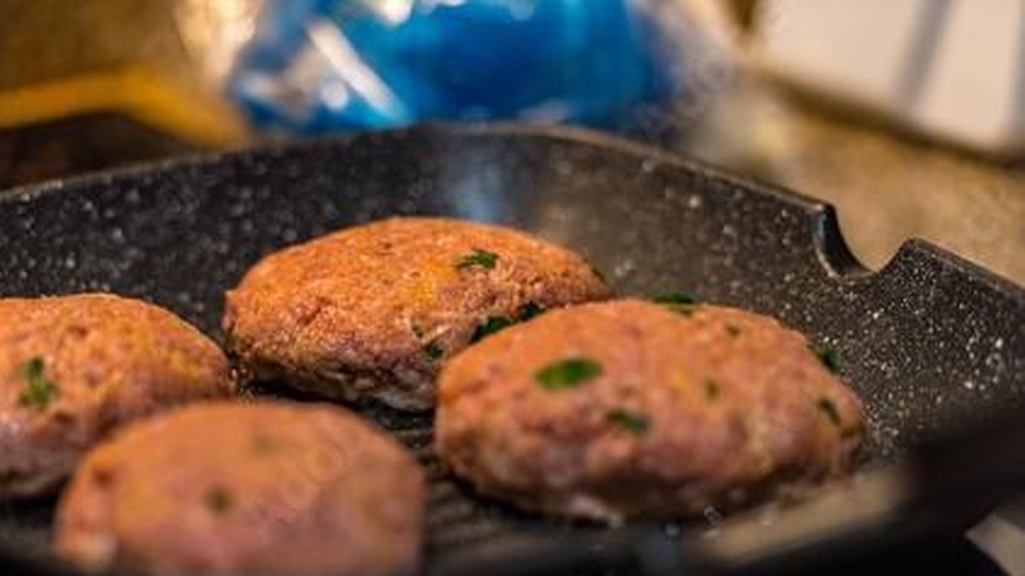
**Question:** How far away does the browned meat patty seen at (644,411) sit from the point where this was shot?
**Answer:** Looks like 43.4 centimeters.

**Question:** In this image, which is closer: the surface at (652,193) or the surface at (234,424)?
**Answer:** The surface at (234,424), by the look of it.

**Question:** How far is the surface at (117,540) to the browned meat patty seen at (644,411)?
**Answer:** roughly 12.5 centimeters

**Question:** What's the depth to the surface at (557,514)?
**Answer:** Looks like 44.5 centimeters.

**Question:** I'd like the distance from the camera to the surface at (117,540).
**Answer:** The camera is 39.5 centimeters from the surface at (117,540).

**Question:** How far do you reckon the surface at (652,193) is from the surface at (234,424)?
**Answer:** Straight line: 21.1 centimeters.

